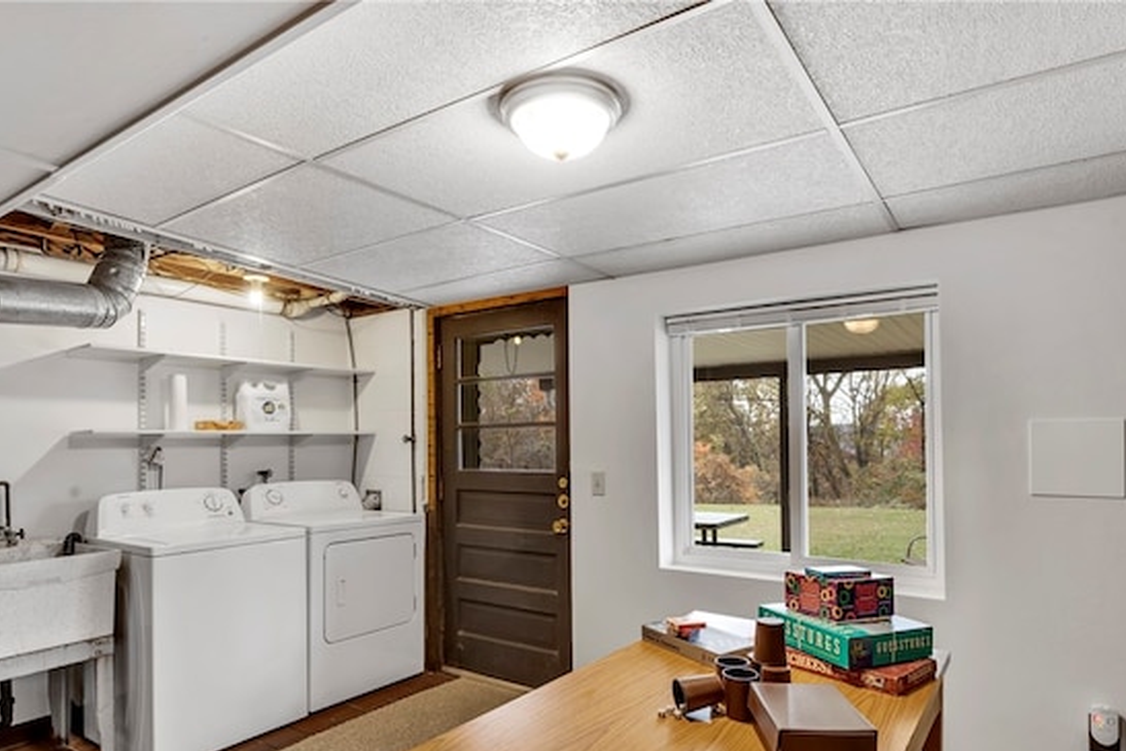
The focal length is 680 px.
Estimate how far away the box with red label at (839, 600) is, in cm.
177.4
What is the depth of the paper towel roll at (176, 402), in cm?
351.8
